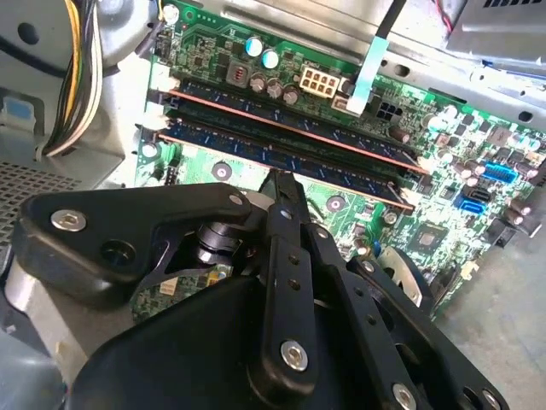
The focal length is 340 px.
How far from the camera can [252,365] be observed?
0.062 m

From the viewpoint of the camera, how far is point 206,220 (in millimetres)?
99

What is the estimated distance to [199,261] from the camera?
0.105m

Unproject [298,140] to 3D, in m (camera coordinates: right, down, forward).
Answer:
(0.015, -0.036, 0.192)

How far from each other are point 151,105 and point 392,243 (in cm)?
17.7

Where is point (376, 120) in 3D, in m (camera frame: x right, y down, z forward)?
(0.059, -0.047, 0.191)

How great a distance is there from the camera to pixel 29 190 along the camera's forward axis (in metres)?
0.154

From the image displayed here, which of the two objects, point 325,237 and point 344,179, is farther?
point 344,179

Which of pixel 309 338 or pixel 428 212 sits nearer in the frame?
pixel 309 338

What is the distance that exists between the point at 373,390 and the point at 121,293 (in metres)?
0.052

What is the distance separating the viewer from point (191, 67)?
6.94 inches

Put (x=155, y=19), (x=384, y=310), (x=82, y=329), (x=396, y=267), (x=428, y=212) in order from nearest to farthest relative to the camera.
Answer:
(x=82, y=329) → (x=384, y=310) → (x=155, y=19) → (x=396, y=267) → (x=428, y=212)

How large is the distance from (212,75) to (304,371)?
0.158 meters

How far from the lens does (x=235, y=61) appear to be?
0.556 ft

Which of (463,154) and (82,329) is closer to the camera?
(82,329)

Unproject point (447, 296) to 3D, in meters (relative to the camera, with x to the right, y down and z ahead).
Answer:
(0.136, 0.072, 0.260)

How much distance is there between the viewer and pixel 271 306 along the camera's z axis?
71 millimetres

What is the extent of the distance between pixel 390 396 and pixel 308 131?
0.126 meters

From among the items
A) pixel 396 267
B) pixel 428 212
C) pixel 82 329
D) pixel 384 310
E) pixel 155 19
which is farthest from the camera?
pixel 428 212

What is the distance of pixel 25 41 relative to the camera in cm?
17.6

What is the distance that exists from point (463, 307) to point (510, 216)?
7.7cm

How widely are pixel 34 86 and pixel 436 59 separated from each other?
8.96 inches

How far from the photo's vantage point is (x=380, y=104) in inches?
6.92
